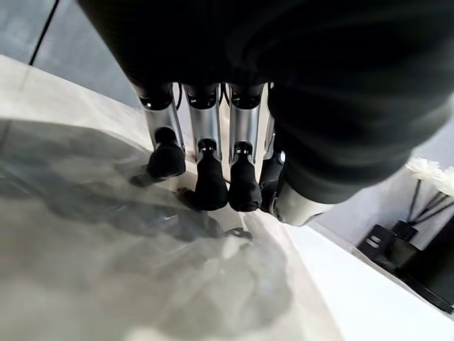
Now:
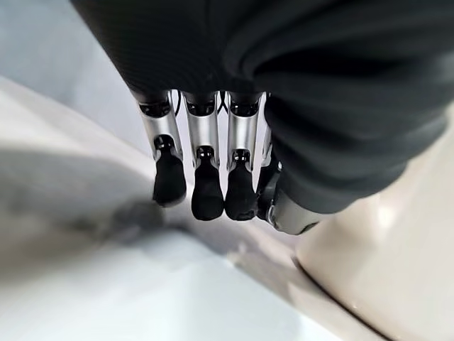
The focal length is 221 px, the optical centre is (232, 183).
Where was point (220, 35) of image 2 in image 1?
on the gripper
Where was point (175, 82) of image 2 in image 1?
on the gripper
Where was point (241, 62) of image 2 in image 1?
on the gripper
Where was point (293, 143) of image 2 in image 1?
on the gripper
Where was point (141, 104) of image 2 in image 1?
on the gripper
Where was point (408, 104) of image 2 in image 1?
on the gripper
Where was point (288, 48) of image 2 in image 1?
on the gripper
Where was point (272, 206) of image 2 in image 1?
on the gripper
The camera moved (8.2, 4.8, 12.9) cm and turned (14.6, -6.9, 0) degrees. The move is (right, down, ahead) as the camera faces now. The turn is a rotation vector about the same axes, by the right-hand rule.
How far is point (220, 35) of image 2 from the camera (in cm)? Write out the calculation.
Same point in image 1: it moves with the camera, so can't triangulate
Depth by eye ~ 5.7 cm
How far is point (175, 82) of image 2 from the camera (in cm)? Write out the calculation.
Same point in image 1: it moves with the camera, so can't triangulate
Depth by eye ~ 7.6 cm
